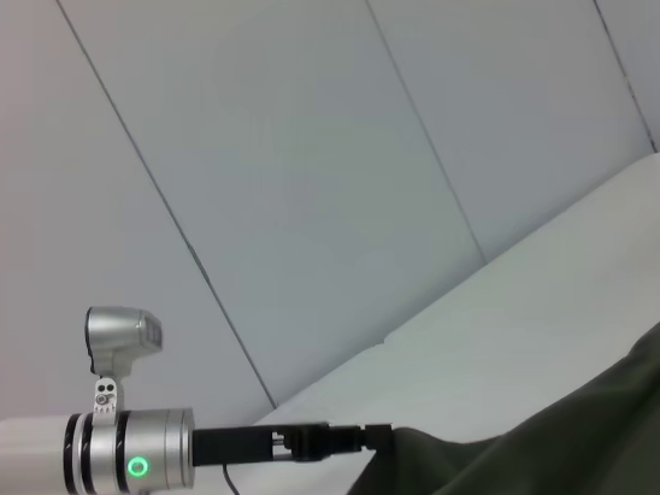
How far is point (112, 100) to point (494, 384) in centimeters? around 54.0 centimeters
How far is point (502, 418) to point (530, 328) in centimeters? around 17.5 centimeters
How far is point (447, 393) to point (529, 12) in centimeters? around 68.2 centimeters
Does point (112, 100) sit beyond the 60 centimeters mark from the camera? yes
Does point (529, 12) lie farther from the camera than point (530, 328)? yes
